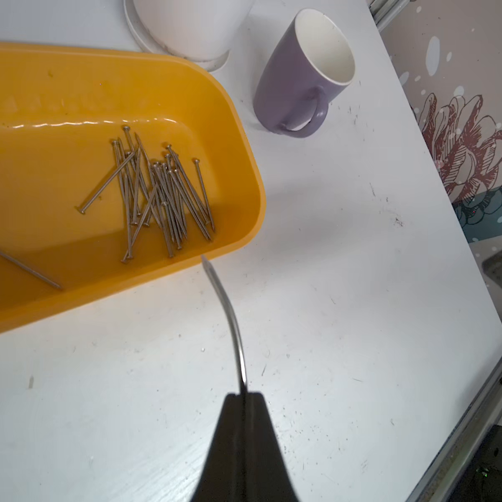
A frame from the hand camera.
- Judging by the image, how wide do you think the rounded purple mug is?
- around 0.080 metres
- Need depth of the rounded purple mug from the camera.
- around 0.274 metres
